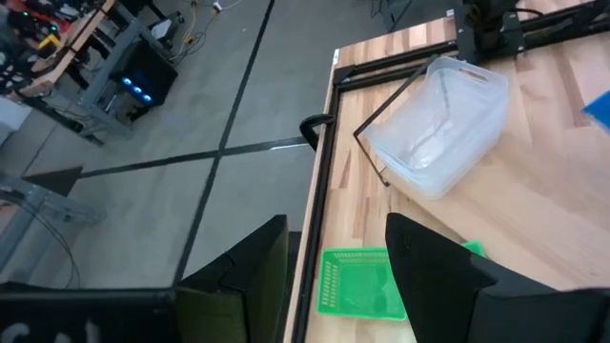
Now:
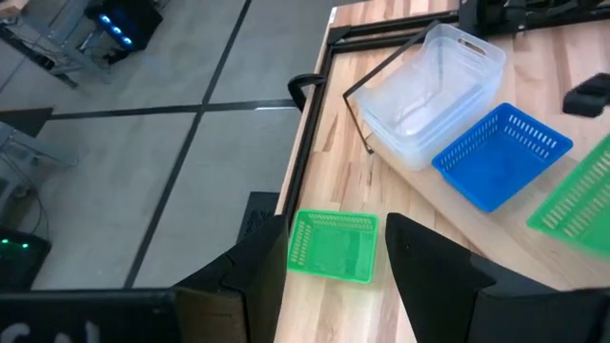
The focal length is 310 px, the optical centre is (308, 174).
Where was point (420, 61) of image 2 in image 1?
[425, 92]
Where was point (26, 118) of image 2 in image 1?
[58, 179]
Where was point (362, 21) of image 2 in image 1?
[365, 59]
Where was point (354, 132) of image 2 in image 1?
[368, 167]
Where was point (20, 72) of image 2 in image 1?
[53, 137]
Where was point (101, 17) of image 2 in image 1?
[123, 80]
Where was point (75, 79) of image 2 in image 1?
[101, 138]
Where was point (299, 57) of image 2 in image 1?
[309, 94]
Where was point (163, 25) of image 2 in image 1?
[178, 80]
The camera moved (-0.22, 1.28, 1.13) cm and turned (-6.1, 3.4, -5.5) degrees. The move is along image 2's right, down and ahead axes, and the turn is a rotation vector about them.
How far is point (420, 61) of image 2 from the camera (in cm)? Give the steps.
In image 1: (425, 92)
Lens distortion: small
Corrected for the turn = (425, 92) rotated by (6.1, -3.4, 5.5) degrees = (417, 69)
Shift in y = 69 − 61 = 8 px, too small to triangulate
Depth ≈ 53.1 cm
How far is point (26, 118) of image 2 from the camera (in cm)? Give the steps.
In image 1: (58, 179)
Lens distortion: small
Corrected for the turn = (58, 179) rotated by (6.1, -3.4, 5.5) degrees = (26, 119)
Shift in y = 119 − 118 = 1 px, too small to triangulate
Depth ≈ 338.2 cm
